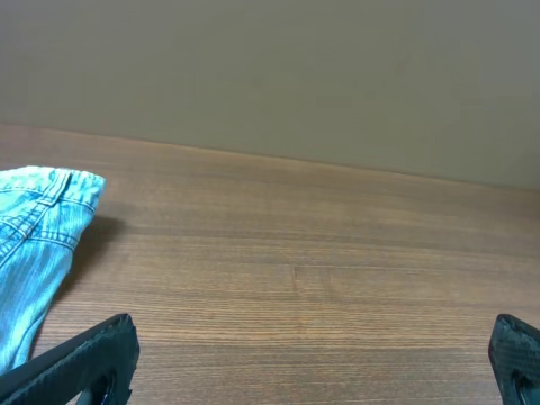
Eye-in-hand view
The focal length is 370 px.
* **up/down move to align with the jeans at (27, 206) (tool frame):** 6.2 centimetres down
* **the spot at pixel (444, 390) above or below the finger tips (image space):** below
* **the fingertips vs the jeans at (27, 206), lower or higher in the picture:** lower
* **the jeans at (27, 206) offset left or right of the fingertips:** 24.0 centimetres left
